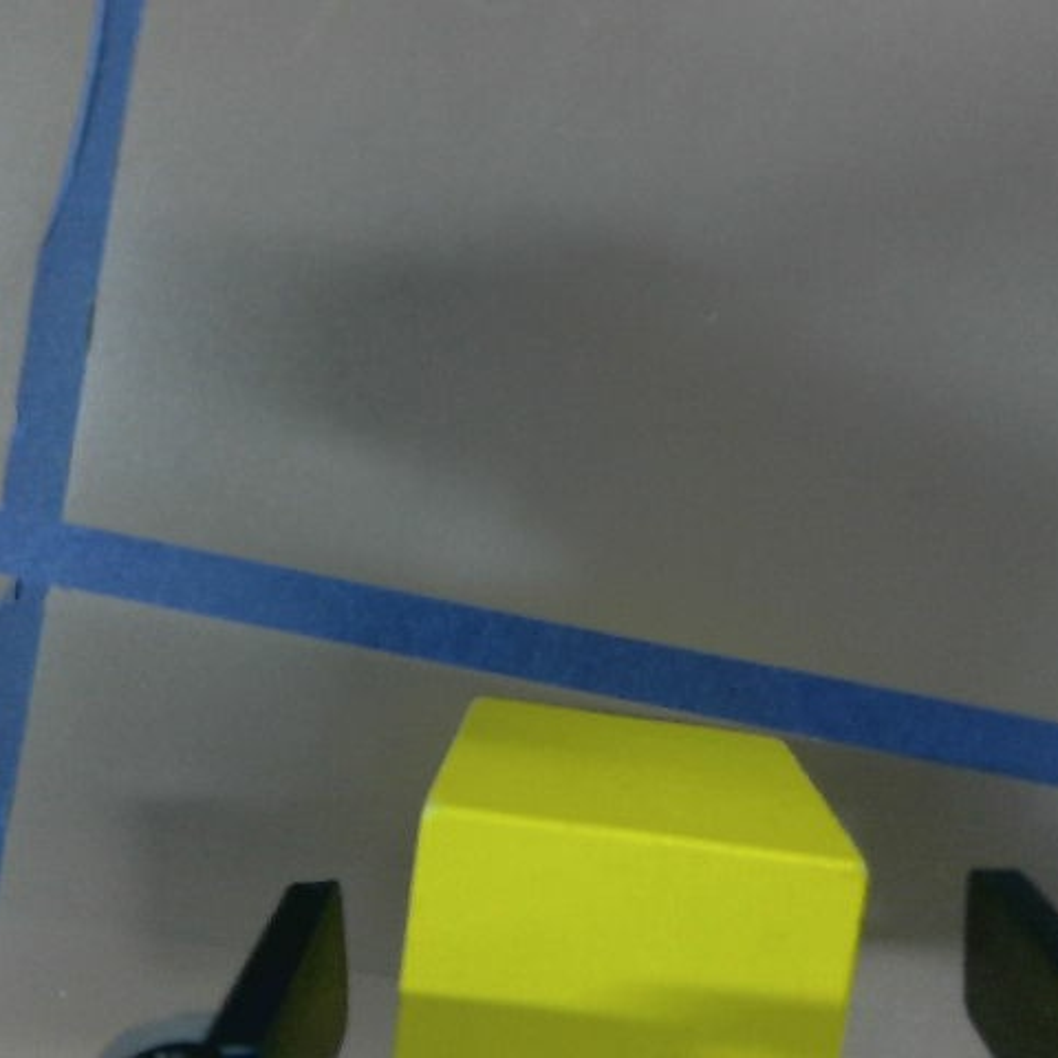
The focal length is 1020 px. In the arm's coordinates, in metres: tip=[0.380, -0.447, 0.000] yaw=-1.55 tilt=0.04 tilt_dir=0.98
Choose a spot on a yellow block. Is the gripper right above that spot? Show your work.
Yellow block: at (638, 887)
Going straight down, the gripper lands at: (645, 887)
Offset right in the picture ≈ -0.003 m
Offset up in the picture ≈ 0.023 m
Picture right, in the arm's axes = (cos(yaw), sin(yaw)) = (cos(-1.55), sin(-1.55)) = (0.021, -1.000)
Picture up, in the arm's axes = (-sin(yaw), cos(yaw)) = (1.000, 0.021)
Move = offset right × picture right + offset up × picture up = -0.003 × (0.021, -1.000) + 0.023 × (1.000, 0.021) = (0.023, 0.003) m
Goal = tip + move = (0.380, -0.447) + (0.023, 0.003) = (0.403, -0.444) m
Distance to move = √(0.023² + 0.003²) = 0.023 m
Lined up (within 0.02 m)? 0.023 ≥ 0.02, so no
